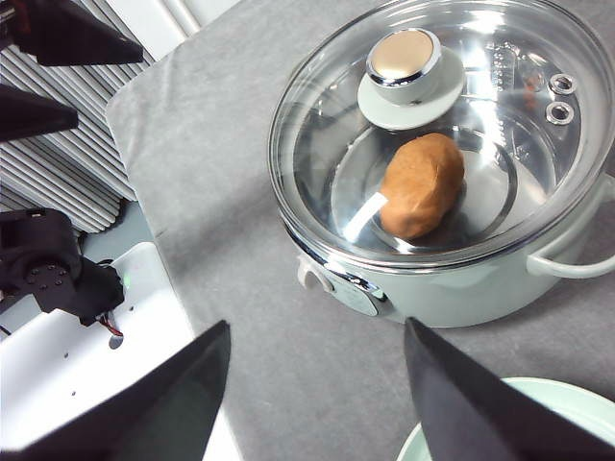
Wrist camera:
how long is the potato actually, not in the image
Around 8.9 centimetres.
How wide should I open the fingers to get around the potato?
Around 6.2 centimetres.
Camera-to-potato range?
Around 33.1 centimetres.
